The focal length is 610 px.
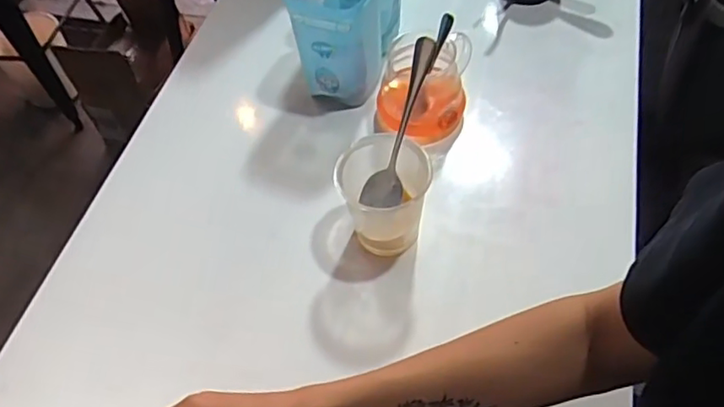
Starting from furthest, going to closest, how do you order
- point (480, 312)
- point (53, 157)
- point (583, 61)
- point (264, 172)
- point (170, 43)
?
1. point (53, 157)
2. point (170, 43)
3. point (583, 61)
4. point (264, 172)
5. point (480, 312)

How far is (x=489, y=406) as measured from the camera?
0.450 m

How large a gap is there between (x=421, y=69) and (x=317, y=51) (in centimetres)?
16.2

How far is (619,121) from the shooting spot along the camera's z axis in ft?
2.285

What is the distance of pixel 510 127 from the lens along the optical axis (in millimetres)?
710

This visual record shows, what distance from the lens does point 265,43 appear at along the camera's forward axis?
779 mm

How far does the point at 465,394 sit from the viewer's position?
44.6 cm

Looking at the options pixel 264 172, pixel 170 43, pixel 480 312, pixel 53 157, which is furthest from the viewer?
pixel 53 157

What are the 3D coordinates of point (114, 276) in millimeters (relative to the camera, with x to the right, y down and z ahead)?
(-255, 75, 625)

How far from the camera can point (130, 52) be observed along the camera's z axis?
1.681m

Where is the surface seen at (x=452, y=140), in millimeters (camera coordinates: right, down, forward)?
(102, -71, 684)

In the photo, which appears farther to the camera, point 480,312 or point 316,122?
point 316,122

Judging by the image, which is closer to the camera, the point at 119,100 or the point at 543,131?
the point at 543,131

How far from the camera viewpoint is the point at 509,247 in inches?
24.40

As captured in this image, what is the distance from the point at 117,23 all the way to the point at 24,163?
536mm

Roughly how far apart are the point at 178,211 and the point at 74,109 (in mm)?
1397

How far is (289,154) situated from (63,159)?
1.512 metres

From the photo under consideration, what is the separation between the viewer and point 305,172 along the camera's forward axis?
69.3cm

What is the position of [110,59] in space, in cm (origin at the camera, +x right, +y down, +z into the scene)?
(-68.6, -39.3, 165.7)

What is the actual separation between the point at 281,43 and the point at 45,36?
1356 mm

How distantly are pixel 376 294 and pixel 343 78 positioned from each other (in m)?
0.256

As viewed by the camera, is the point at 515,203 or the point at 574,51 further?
the point at 574,51

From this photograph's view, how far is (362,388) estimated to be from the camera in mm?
450
